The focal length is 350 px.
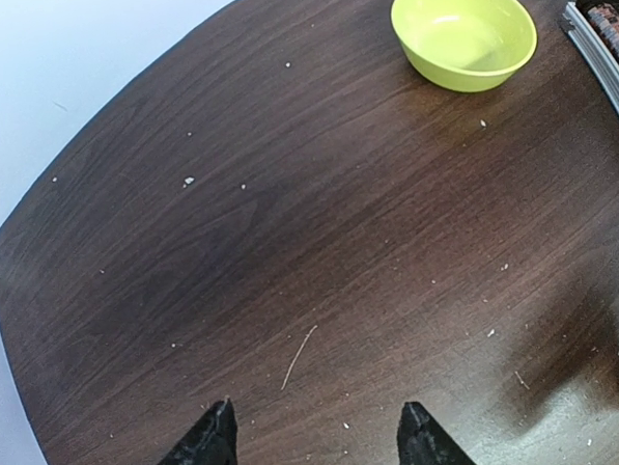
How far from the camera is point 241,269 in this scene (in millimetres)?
266

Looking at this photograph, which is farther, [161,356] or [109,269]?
[109,269]

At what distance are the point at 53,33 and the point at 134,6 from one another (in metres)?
0.09

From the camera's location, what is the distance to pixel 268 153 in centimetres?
28.1

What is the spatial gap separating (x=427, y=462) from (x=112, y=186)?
1.168 ft

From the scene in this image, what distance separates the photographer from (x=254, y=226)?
0.887 feet

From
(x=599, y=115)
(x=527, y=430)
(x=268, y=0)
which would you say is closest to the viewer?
(x=527, y=430)

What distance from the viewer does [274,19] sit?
0.32 m

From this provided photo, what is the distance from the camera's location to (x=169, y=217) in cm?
29.2

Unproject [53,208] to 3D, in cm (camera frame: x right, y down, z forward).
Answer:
(-30.5, -3.1, 33.9)

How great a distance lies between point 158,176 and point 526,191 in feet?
1.03

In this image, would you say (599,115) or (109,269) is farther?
(109,269)

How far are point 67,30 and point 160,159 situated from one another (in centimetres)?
17.8

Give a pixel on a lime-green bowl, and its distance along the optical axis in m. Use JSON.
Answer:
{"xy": [465, 33], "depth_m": 0.253}

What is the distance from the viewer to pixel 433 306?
227 mm

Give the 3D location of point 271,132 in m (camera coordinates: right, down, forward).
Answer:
(-0.032, -0.084, 0.285)

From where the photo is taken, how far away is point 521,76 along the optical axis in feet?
0.80

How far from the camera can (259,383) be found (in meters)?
0.24
